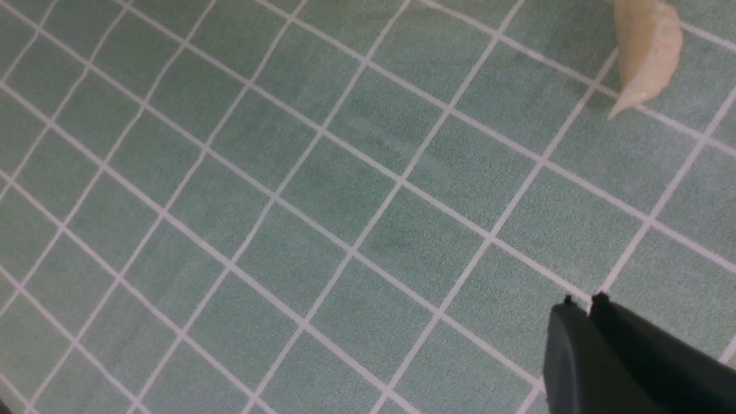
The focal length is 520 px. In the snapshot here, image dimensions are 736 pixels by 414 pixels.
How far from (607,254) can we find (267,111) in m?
0.175

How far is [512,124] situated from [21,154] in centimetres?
28.1

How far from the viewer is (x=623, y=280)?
0.210m

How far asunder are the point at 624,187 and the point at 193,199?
206 millimetres

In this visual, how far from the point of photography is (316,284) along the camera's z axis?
9.64 inches

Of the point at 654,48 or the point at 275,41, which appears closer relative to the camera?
the point at 654,48

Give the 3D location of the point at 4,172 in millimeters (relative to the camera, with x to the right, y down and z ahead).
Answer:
(-222, -26, 310)

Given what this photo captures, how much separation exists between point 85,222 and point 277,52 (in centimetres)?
14.0

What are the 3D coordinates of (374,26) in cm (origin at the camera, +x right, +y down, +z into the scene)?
(-0.2, -9.5, 26.2)

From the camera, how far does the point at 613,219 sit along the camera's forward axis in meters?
0.215

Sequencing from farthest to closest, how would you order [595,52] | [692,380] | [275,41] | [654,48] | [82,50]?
[82,50] → [275,41] → [595,52] → [654,48] → [692,380]

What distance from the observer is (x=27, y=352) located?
281 mm

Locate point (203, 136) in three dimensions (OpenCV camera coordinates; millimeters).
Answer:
(-93, -42, 277)

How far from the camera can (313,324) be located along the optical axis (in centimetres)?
24.2

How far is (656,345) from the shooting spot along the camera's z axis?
0.091 m

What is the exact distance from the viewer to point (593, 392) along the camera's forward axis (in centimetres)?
8.2

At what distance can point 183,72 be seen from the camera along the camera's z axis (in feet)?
0.947

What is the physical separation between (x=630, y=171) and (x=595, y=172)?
0.013 meters

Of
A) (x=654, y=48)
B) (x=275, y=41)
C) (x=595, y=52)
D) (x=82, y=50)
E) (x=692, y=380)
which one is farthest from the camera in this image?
(x=82, y=50)

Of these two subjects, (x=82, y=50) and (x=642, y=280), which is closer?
(x=642, y=280)

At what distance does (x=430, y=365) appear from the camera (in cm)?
22.4

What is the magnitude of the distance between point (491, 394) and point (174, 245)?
17.1 cm

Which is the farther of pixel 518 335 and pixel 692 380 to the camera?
pixel 518 335
